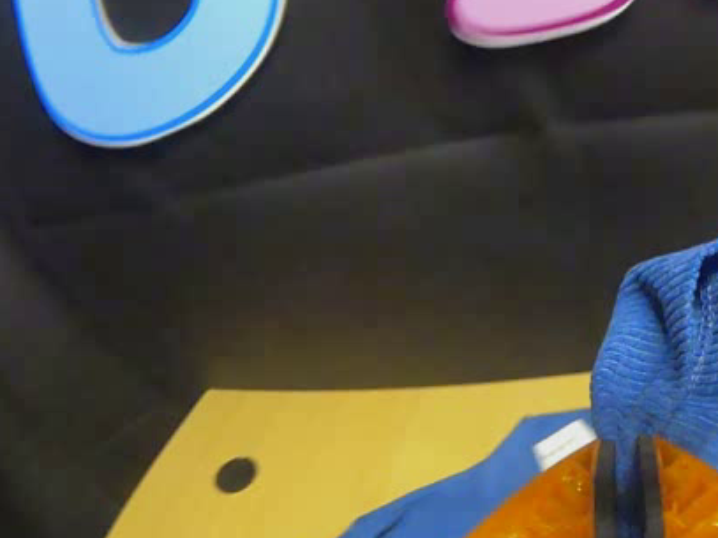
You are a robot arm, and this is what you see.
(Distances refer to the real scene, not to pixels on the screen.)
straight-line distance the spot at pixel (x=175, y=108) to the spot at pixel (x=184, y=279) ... 19.7 cm
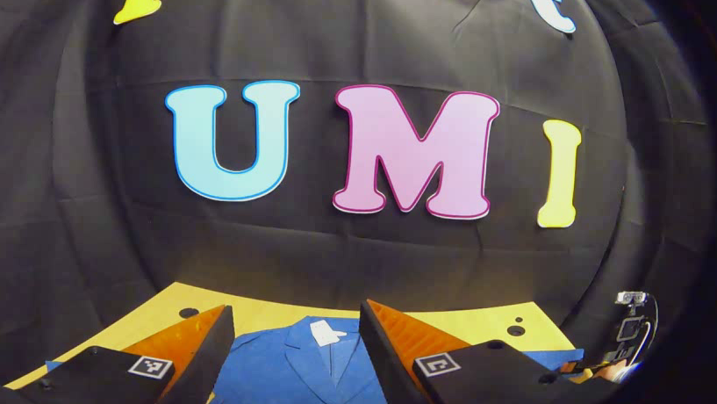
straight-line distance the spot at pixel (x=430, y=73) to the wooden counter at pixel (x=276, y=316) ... 78.6 cm
